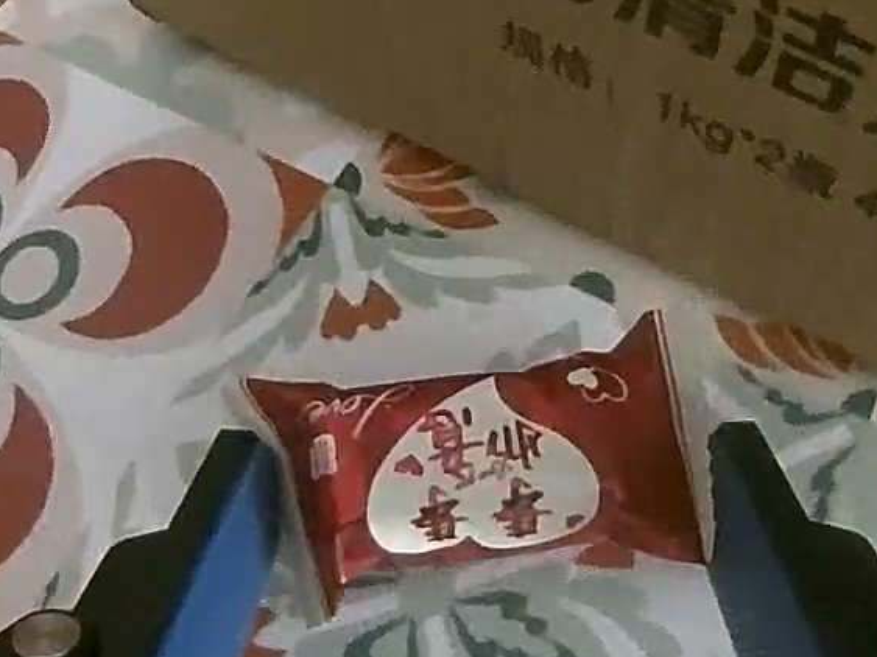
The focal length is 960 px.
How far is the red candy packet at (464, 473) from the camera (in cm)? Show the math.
Real span ~ 4.7 cm
Opposite edges: (298, 502), (683, 436)
Apparent span = sqrt((683 - 298)**2 + (502 - 436)**2) = 391 px
Distance = focal length * real span / apparent span = 960 * 4.7 / 391 = 11.5 cm
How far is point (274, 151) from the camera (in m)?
0.161
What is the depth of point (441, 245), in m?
0.149
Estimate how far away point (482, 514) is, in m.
0.107
